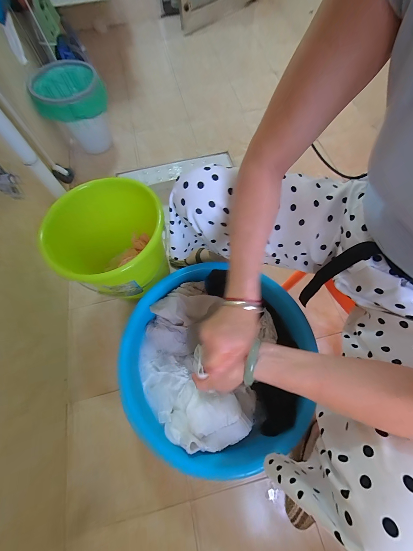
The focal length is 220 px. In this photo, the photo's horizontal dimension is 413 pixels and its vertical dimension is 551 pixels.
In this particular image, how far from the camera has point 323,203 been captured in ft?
1.327

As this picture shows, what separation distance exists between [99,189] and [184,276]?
0.345 metres

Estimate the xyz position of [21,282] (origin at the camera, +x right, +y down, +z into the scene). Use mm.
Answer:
(-464, 18, 553)

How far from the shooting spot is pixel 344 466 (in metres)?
0.259

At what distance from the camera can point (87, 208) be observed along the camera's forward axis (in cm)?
66.0

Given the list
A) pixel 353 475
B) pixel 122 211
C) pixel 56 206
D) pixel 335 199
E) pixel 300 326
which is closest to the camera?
pixel 353 475

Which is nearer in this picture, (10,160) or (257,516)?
(257,516)

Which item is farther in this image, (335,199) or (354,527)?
(335,199)

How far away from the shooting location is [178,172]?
41.50 inches

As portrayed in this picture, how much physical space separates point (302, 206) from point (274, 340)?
0.372m

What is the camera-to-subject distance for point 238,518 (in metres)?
0.562

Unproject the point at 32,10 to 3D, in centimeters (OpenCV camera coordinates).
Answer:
(-68.1, -103.9, 86.3)

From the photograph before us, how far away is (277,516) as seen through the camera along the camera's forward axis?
1.834 feet

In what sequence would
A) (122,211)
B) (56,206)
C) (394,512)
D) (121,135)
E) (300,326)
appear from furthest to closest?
(121,135)
(122,211)
(56,206)
(300,326)
(394,512)

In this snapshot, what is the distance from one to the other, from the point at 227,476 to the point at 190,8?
8.475 feet

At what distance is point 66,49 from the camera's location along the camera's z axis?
3.400 feet

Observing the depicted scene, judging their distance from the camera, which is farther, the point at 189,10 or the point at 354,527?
the point at 189,10

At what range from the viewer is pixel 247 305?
337 millimetres

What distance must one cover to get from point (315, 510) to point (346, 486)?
7.6cm

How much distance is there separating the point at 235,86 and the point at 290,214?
4.100ft

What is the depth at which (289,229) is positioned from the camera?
416 mm

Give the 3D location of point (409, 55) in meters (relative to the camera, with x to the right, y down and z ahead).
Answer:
(0.160, -0.173, 0.174)

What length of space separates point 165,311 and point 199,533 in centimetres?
56.4
